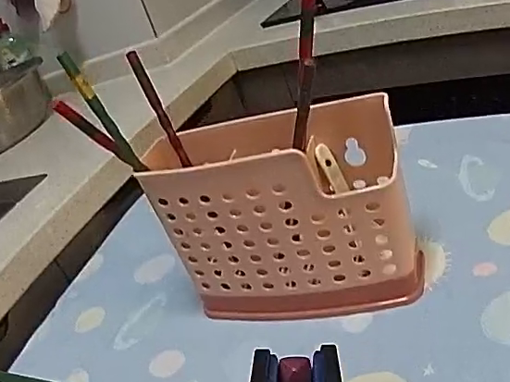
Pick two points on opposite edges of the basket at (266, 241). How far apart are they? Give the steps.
Actual size ≈ 15.9 cm
Opposite edges: (259, 115), (299, 318)
Apparent size = √((299 − 259)² + (318 − 115)²) = 207 px
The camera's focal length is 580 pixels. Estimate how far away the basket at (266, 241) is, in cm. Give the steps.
Distance = focal length × actual size / apparent size = 580 × 15.9 / 207 = 44.6 cm
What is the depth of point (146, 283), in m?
0.547
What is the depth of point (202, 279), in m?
0.458
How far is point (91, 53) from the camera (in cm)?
107.7
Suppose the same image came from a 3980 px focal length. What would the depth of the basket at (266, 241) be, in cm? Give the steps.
Distance = focal length × actual size / apparent size = 3980 × 15.9 / 207 = 305.7 cm
